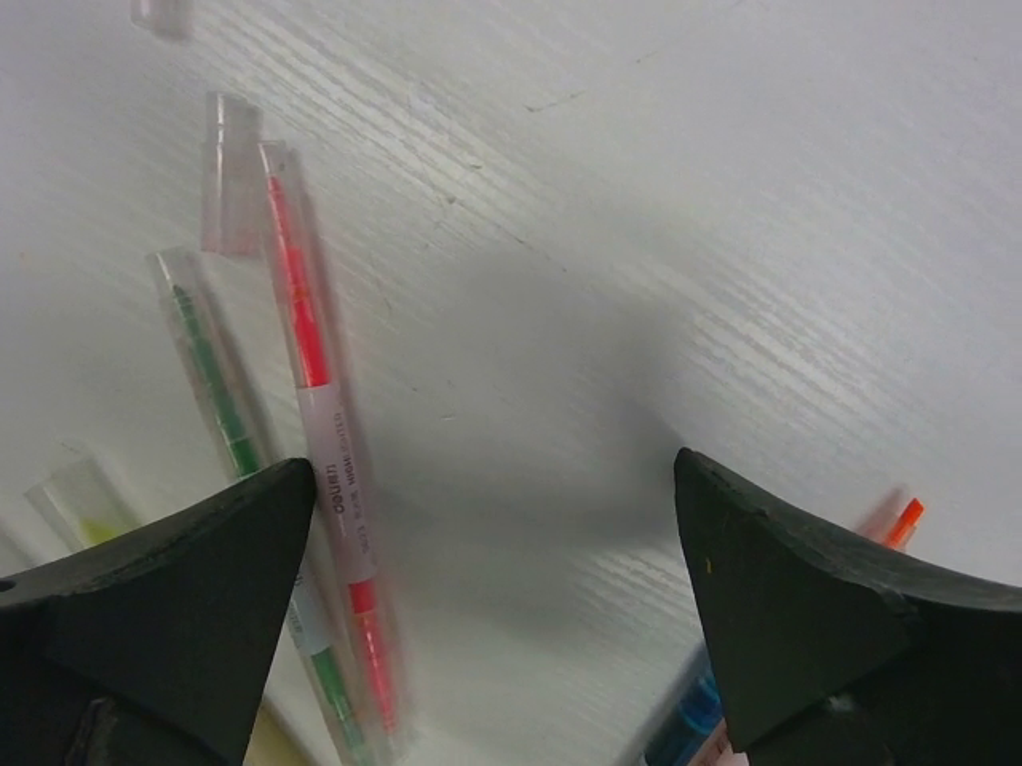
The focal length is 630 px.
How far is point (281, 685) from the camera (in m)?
0.164
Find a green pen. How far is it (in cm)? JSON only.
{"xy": [217, 383], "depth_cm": 14.5}
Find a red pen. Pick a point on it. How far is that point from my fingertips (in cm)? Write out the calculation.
Where the fingertips would meet: at (491, 468), depth ≈ 14.9 cm
Red pen: at (316, 382), depth ≈ 14.2 cm
Forward = object depth - fingertip depth = 14.2 - 14.9 = -0.7 cm
Right of the fingertips ≈ -3.9 cm
Down from the fingertips ≈ -2.0 cm
Straight-line distance = sqrt(forward^2 + right^2 + down^2) = sqrt((-0.7)^2 + (-3.9)^2 + (-2.0)^2) = 4.4 cm
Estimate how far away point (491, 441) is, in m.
0.149
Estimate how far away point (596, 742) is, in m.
0.166
